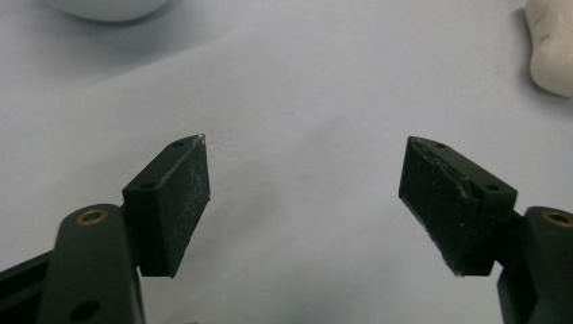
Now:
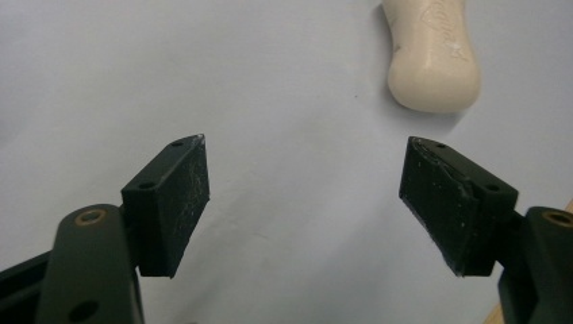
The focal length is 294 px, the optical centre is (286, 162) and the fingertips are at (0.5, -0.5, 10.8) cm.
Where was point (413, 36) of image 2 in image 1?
[565, 28]
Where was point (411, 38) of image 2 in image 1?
[563, 29]
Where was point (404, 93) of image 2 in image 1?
[551, 72]
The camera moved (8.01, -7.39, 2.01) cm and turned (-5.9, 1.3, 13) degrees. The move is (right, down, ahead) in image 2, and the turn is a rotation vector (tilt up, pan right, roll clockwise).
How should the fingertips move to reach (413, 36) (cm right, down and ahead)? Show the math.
In image 1: (565, 28)
Lens distortion: small
Corrected for the turn = (565, 28) rotated by (5.9, -1.3, -13) degrees = (528, -70)
Shift in x = 528 − 413 = 115 px
Pixels from centre = 528 − 286 = 242 px
Depth = (focal length × move right − pixels from centre × move ahead) / shift = (294 × 8.01 − 242 × 2.01) / 115 = (2354.94 − 486.42) / 115 = 1868.52 / 115 = 16.2 cm
Right of the camera = (x − centre x) × depth / focal length = (413 − 286) × 16.2 / 294 = 7.0 cm
Down from the camera = (y − centre y) × depth / focal length = (36 − 162) × 16.2 / 294 = -6.9 cm
From the fingertips = (right, down, depth) − fingertips = (7.0, -6.9, 16.2) − (0.5, -0.5, 10.8) = (6.5, -6.4, 5.4) cm
Would the fingertips close on that exact spot? no
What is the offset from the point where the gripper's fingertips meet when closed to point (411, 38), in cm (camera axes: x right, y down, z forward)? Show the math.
In image 1: (563, 29)
Lens distortion: small
Corrected for the turn = (563, 29) rotated by (5.9, -1.3, -13) degrees = (526, -68)
Shift in x = 526 − 411 = 115 px
Pixels from centre = 526 − 286 = 240 px
Depth = (focal length × move right − pixels from centre × move ahead) / shift = (294 × 8.01 − 240 × 2.01) / 115 = (2354.94 − 482.4) / 115 = 1872.54 / 115 = 16.3 cm
Right of the camera = (x − centre x) × depth / focal length = (411 − 286) × 16.3 / 294 = 6.9 cm
Down from the camera = (y − centre y) × depth / focal length = (38 − 162) × 16.3 / 294 = -6.9 cm
From the fingertips = (right, down, depth) − fingertips = (6.9, -6.9, 16.3) − (0.5, -0.5, 10.8) = (6.4, -6.4, 5.5) cm
Would the fingertips close on that exact spot? no
